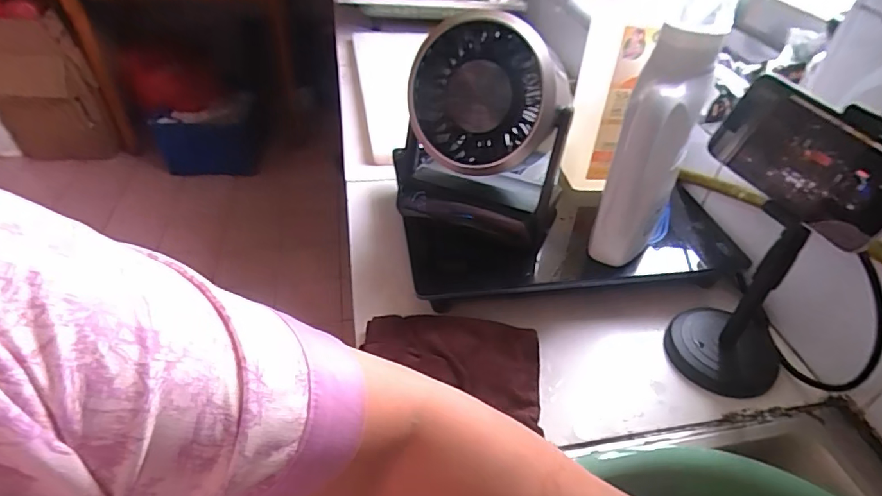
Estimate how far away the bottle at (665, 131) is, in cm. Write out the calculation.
Edge pixels: (703, 28), (602, 264)
Real span: about 24.5 cm
Apparent span = sqrt((703 - 602)^2 + (264 - 28)^2) = 257 px
Focal length: about 500 px
Depth = focal length * real span / apparent span = 500 * 24.5 / 257 = 47.7 cm
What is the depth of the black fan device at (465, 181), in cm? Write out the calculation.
Edge pixels: (493, 10), (440, 311)
Real span: about 32.1 cm
Apparent span = sqrt((493 - 440)^2 + (311 - 10)^2) = 306 px
Depth = focal length * real span / apparent span = 500 * 32.1 / 306 = 52.5 cm
